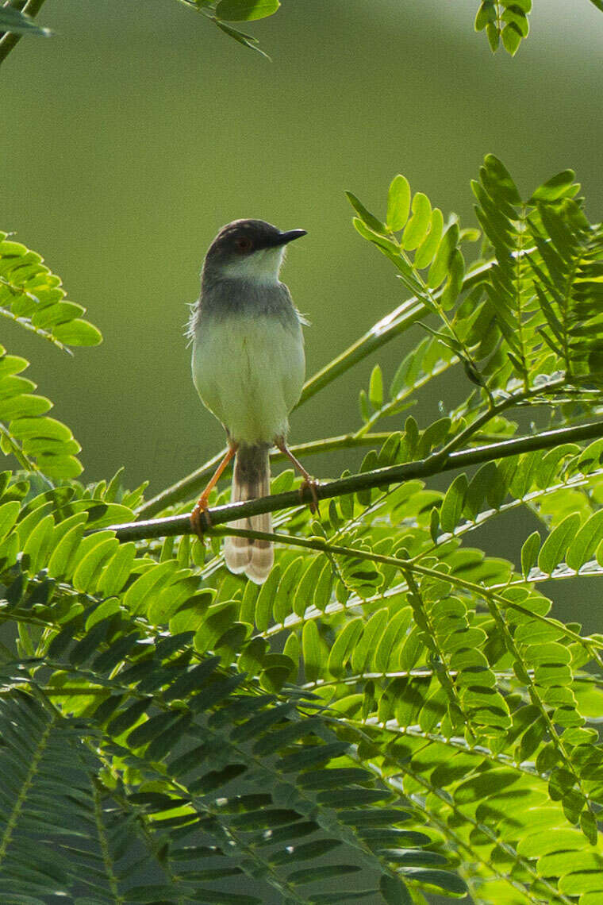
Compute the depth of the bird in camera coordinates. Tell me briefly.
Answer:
Close to 46.7 centimeters.
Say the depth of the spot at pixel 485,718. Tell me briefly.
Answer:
About 30.4 centimeters from the camera.
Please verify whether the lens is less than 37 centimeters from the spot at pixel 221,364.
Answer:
no
